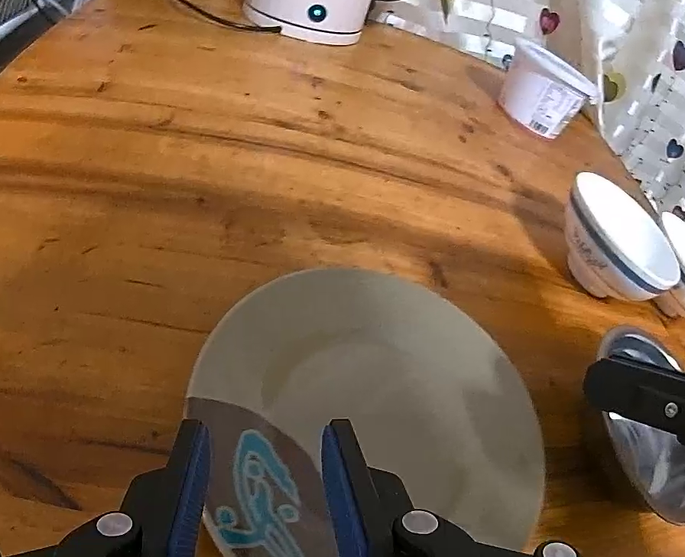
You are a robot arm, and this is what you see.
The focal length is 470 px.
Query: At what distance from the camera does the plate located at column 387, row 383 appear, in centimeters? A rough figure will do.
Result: Approx. 19 cm
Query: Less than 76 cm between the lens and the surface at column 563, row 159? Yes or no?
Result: Yes
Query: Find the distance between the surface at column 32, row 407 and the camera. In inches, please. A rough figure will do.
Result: Approx. 6 in
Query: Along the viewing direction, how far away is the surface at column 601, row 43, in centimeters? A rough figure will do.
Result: Approx. 59 cm
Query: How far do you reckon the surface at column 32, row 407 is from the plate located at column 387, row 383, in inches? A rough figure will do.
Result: Approx. 6 in
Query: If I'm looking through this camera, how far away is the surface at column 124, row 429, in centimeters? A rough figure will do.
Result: Approx. 16 cm
